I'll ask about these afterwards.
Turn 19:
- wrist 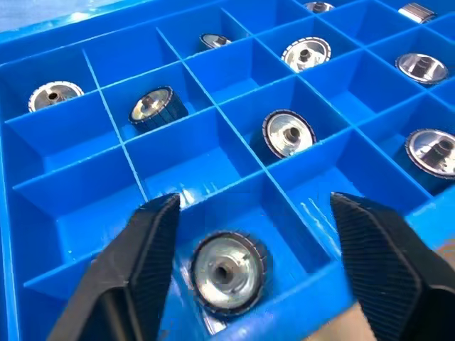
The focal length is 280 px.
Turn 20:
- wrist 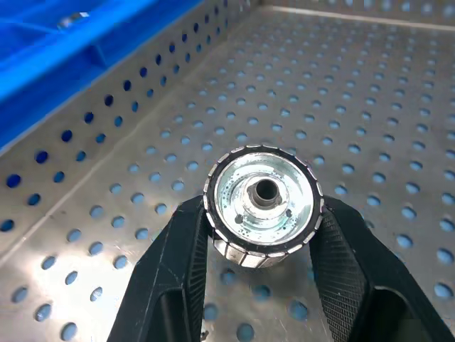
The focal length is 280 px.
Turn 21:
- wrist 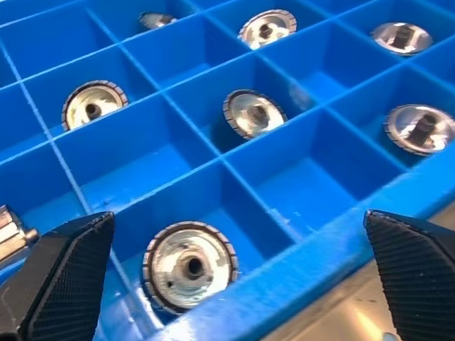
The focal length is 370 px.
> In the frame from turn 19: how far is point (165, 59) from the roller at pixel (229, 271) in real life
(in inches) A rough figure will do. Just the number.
7
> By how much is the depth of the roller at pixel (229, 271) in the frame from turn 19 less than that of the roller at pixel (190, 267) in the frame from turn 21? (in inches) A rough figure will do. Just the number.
1
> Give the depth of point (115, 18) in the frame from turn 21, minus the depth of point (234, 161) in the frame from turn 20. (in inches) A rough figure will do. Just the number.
6
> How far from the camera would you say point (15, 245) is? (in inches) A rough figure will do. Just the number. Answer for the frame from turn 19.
4
